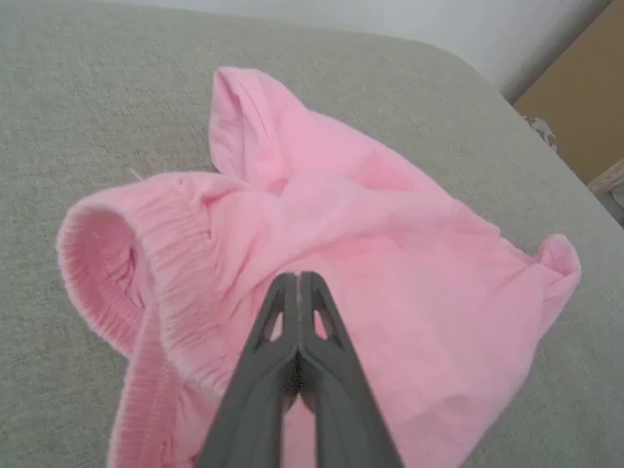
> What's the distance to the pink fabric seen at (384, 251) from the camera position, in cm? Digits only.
18.0
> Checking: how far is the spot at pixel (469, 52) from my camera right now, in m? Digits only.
0.797
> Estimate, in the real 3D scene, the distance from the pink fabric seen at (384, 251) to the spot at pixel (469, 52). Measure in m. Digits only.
0.762
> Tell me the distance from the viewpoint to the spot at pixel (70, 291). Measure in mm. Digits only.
145
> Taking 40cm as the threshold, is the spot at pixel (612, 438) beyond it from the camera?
No
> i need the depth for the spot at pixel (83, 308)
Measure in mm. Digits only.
148
